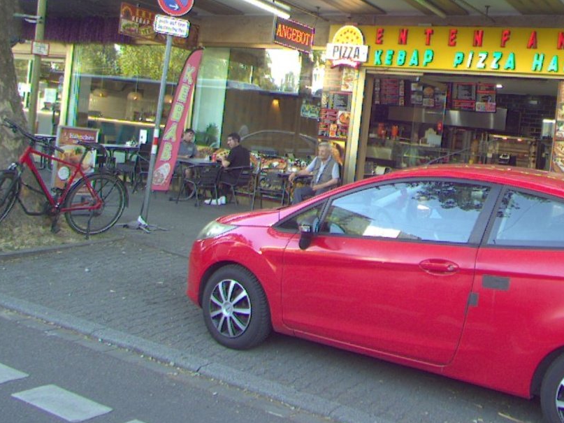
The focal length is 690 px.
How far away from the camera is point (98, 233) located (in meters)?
8.24

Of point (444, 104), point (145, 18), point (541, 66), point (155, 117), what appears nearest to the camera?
point (541, 66)

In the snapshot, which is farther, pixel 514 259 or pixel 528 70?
pixel 528 70

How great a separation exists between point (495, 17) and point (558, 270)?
686cm

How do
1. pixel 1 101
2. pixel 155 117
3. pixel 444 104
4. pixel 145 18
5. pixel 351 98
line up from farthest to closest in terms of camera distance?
pixel 155 117 > pixel 444 104 > pixel 145 18 > pixel 351 98 > pixel 1 101

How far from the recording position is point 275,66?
12.3 metres

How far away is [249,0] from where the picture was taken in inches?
429

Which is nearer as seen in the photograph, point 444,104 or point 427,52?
point 427,52

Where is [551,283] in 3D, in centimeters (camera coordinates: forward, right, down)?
(374, 151, 39)

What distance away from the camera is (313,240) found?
456 cm

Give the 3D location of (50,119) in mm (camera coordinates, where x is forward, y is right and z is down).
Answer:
(17788, -5610, -2208)

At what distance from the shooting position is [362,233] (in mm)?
4998

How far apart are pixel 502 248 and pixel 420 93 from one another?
416 inches

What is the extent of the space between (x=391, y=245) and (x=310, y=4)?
7.45 m

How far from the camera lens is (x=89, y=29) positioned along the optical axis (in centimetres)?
1487

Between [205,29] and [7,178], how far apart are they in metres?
6.70

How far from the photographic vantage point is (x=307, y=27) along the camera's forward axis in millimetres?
10835

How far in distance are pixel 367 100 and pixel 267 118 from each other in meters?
3.50

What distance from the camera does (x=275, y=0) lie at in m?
10.7

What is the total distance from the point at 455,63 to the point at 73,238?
18.9ft

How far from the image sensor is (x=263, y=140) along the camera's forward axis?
47.3 ft

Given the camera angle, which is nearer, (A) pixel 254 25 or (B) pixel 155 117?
(A) pixel 254 25

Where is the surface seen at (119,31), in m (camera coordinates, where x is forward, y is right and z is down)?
(11.77, -2.66, -2.89)
